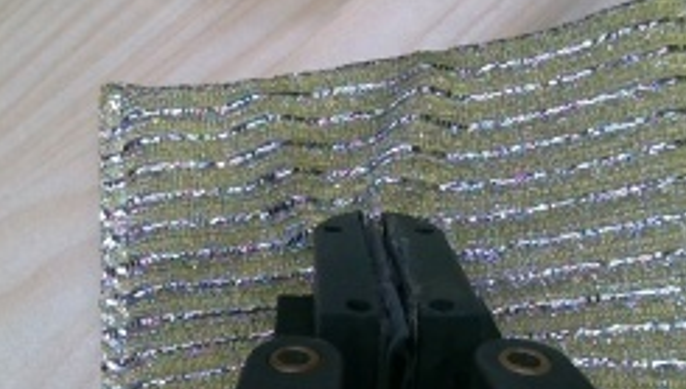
[request] Between the surface at [359, 172] and the surface at [390, 102], how far is it?
[reply] 1.8 centimetres
[request] From this vantage point, how far off is the surface at [219, 250]?
[reply] 12.1 centimetres
[request] The surface at [113, 370] is how far from the camera?
[reply] 12.0 centimetres
